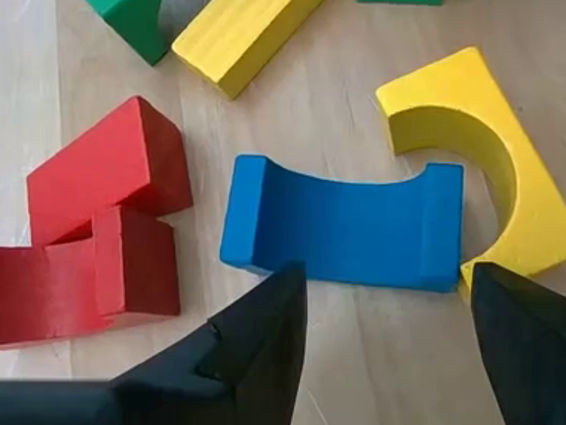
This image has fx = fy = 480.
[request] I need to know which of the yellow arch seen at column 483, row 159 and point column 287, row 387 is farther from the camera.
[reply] The yellow arch seen at column 483, row 159.
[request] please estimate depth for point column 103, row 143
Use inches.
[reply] 6.1 inches.
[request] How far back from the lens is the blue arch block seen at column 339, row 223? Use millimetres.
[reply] 136 millimetres.
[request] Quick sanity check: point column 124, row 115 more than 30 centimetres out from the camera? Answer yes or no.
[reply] No.
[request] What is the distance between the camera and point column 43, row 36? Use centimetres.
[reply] 20.0 centimetres.
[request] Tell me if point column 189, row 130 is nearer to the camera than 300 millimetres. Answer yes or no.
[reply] Yes.
